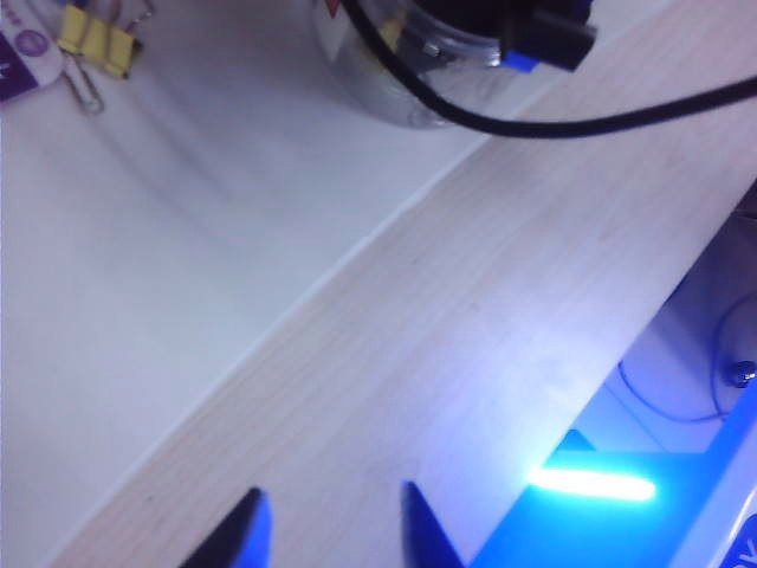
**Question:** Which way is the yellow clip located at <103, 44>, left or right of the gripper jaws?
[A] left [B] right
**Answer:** [A] left

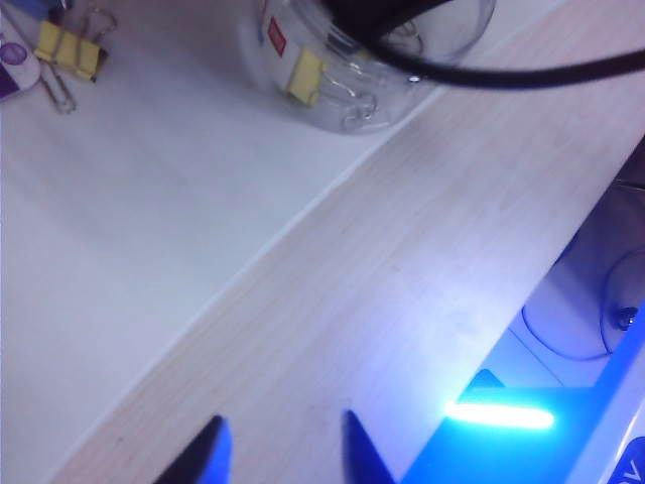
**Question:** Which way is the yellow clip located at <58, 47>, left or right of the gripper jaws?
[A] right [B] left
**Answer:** [B] left

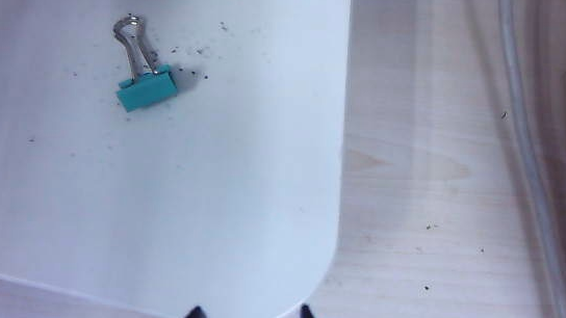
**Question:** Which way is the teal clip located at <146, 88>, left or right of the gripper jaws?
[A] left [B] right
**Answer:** [A] left

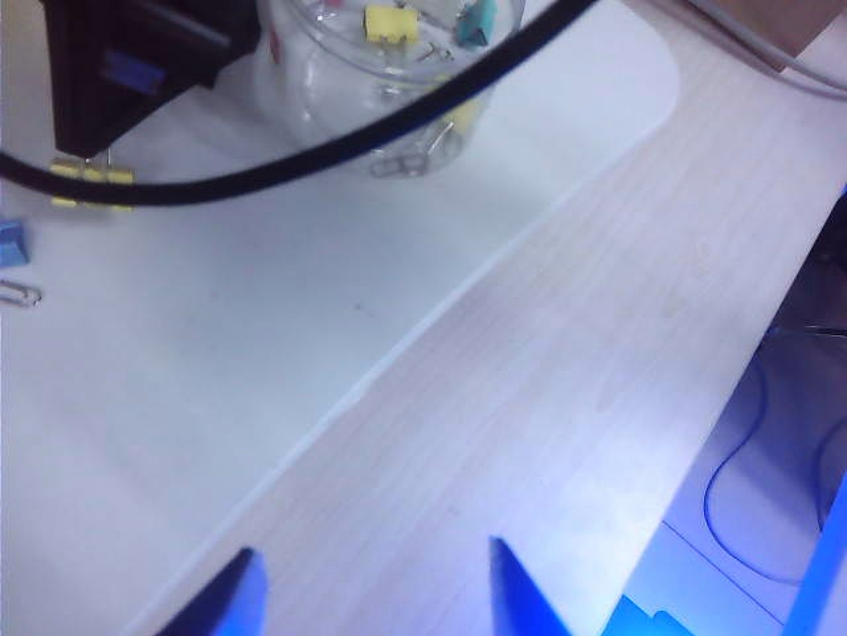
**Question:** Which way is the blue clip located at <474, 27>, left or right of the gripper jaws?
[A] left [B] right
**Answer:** [B] right

